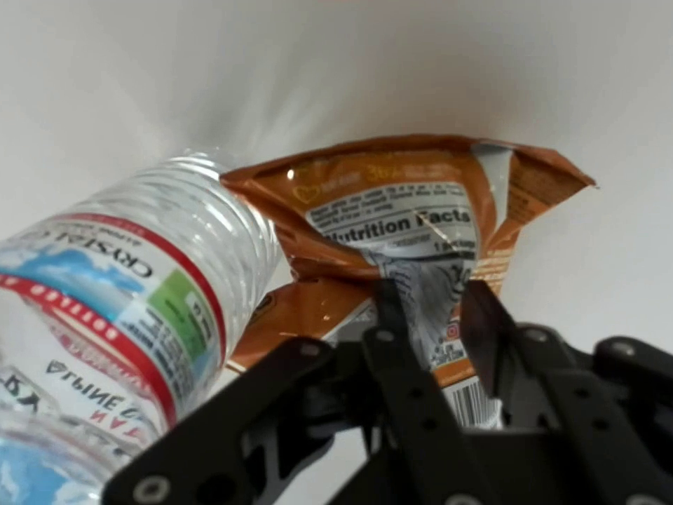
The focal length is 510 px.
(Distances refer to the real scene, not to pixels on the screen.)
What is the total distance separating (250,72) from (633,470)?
18.3 cm

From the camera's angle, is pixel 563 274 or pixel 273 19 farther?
pixel 563 274

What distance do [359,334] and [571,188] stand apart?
8.9 cm

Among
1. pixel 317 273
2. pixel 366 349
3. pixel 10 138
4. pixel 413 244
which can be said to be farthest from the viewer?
pixel 10 138

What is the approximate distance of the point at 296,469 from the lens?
11.4 centimetres

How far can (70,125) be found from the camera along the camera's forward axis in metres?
0.219

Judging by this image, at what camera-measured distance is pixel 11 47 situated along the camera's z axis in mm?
209

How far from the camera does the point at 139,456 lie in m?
0.087

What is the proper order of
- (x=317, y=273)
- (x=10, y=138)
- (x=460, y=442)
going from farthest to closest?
(x=10, y=138)
(x=317, y=273)
(x=460, y=442)

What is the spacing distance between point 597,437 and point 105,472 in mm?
82

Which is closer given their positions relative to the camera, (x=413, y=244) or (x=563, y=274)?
(x=413, y=244)

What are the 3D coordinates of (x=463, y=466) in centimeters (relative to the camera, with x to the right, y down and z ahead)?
(1.9, 3.2, 7.6)

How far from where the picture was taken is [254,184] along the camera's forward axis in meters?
0.160

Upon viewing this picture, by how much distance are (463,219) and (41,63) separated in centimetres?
18.1

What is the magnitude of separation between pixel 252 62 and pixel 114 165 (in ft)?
0.251

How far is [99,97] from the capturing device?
214 millimetres

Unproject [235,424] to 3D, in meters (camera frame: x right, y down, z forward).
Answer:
(-0.018, 0.032, 0.094)

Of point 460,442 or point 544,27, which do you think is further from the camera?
point 544,27

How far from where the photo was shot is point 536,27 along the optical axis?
0.620 ft

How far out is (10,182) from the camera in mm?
233

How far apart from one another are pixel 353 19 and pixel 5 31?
14.0cm

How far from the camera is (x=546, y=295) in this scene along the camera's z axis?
0.230 meters

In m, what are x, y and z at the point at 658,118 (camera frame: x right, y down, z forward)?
(0.123, -0.052, 0.197)
